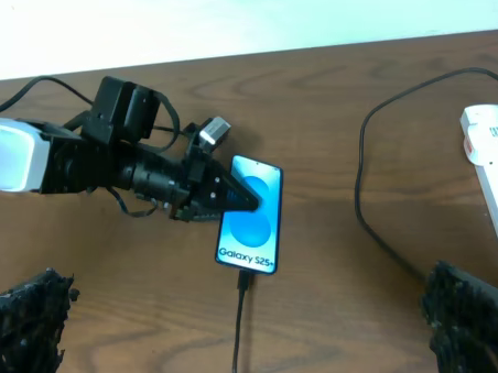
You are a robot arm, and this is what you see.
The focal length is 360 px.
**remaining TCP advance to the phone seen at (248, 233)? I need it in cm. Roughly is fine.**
30 centimetres

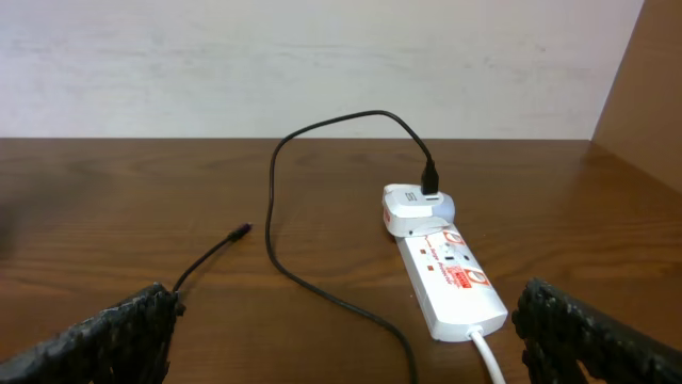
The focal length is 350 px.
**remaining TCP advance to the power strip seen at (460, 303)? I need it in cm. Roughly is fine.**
14 centimetres

